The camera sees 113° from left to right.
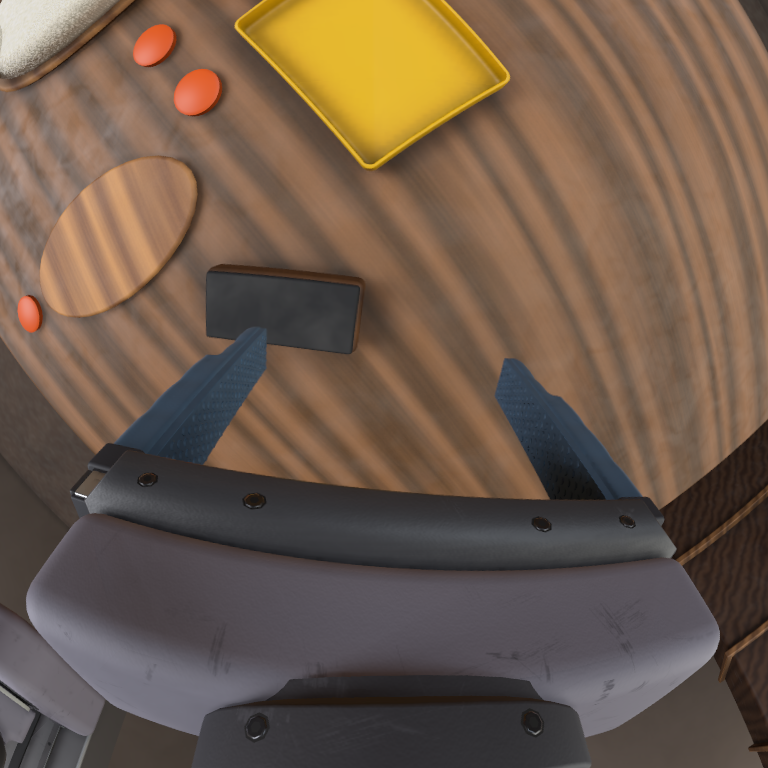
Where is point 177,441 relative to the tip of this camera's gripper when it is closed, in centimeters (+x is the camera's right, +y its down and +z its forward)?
(-6.3, 2.9, -10.3)

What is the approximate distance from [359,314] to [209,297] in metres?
0.122

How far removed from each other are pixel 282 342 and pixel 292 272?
5.6 centimetres

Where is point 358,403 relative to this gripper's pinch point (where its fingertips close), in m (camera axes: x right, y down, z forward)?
(-0.024, 0.030, 0.153)

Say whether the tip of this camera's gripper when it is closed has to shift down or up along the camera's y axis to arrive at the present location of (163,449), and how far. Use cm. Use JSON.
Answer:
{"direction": "down", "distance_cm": 3.0}

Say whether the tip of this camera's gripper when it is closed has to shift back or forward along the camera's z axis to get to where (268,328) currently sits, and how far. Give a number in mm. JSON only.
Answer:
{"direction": "forward", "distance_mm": 87}

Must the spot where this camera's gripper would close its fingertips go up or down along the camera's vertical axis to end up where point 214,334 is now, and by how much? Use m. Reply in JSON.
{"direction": "up", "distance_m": 0.029}

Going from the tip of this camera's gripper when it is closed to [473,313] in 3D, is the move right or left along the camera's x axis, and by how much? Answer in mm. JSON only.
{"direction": "right", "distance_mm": 76}

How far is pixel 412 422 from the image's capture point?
36.9cm

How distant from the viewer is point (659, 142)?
248 millimetres

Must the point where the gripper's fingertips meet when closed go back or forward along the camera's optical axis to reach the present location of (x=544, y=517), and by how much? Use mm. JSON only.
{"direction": "back", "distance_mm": 133}

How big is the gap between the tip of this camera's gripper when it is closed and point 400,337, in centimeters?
13.0

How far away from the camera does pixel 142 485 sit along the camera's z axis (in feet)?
0.219

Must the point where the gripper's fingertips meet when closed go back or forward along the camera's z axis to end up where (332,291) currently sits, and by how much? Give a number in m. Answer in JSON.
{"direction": "forward", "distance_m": 0.075}

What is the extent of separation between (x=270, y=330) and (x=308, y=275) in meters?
0.052

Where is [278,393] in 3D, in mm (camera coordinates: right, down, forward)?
(-99, 9, 357)

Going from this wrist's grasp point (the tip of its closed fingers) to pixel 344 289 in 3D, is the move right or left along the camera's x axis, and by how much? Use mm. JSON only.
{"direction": "left", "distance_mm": 30}

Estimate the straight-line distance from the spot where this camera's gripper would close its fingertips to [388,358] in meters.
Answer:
0.135

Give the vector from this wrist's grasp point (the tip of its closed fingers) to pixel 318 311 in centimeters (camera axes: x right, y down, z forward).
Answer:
(-5.0, -4.4, 8.2)

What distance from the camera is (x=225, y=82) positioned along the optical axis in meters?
0.237
